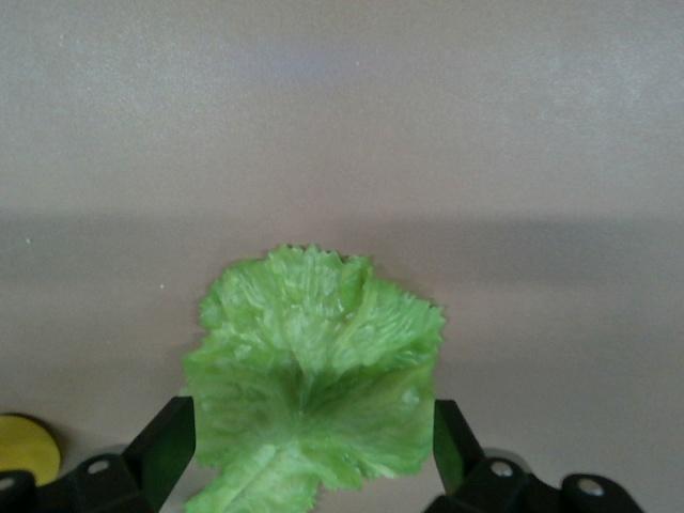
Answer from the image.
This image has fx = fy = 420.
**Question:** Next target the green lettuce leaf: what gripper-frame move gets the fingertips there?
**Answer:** 0.4 centimetres to the left, then 0.7 centimetres up, then 2.1 centimetres forward

